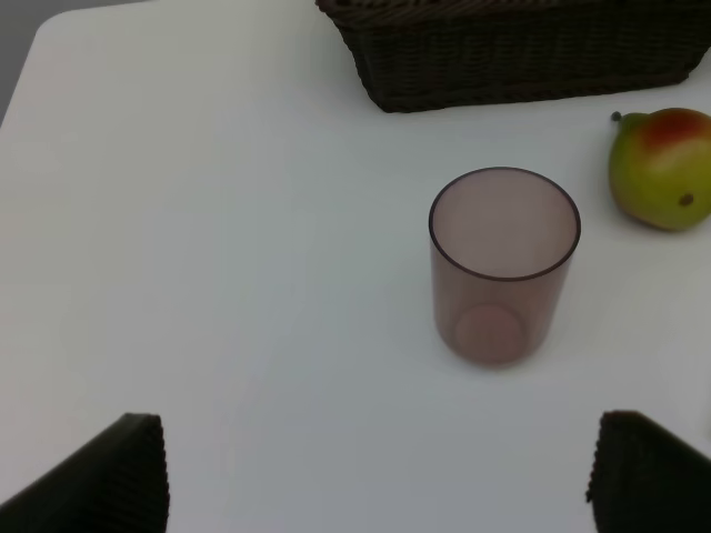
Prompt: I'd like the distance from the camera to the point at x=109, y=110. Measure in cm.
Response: About 49.8 cm

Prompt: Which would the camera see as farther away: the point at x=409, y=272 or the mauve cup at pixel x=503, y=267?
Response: The point at x=409, y=272

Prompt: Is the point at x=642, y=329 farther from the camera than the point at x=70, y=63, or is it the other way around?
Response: The point at x=70, y=63

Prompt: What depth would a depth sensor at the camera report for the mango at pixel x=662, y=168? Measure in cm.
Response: About 35.5 cm

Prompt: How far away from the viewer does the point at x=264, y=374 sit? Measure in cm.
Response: About 36.6 cm

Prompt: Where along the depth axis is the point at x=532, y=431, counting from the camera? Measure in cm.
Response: About 33.1 cm

